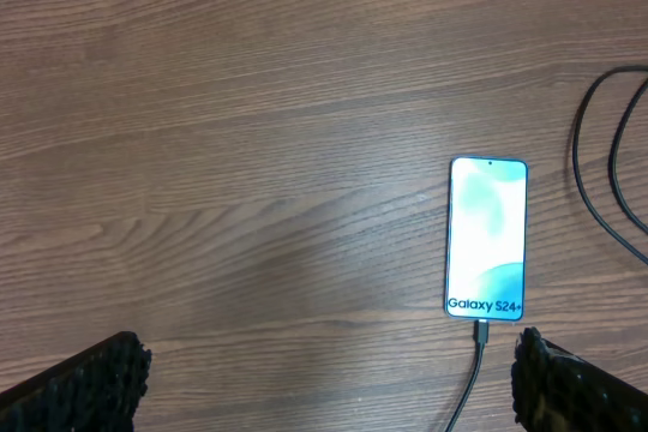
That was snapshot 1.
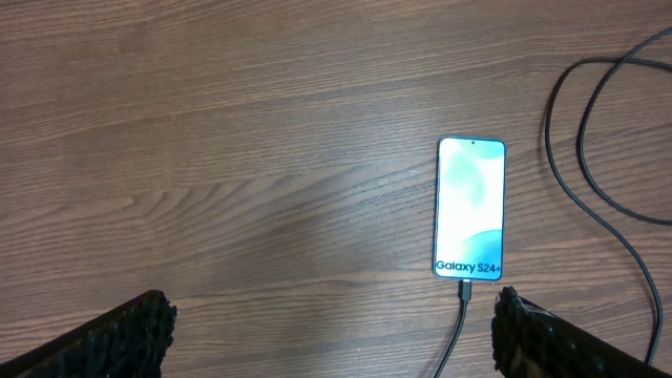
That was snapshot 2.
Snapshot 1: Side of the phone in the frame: right.
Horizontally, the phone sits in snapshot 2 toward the right.
